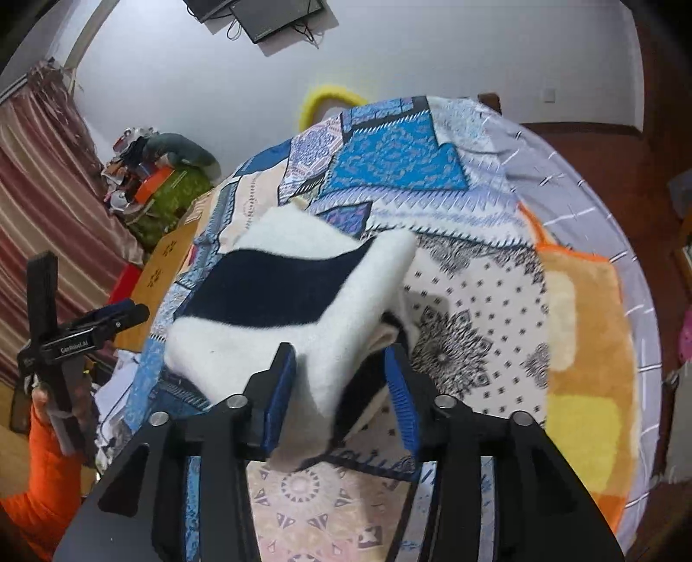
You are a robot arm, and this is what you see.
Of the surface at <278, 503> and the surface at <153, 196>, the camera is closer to the surface at <278, 503>.
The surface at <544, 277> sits 23.8 cm from the camera.
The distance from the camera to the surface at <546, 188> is 31.0 cm.
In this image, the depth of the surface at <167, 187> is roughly 133.3 cm.
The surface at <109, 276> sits 131.0 cm from the camera.
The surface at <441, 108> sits 47.4 cm from the camera.
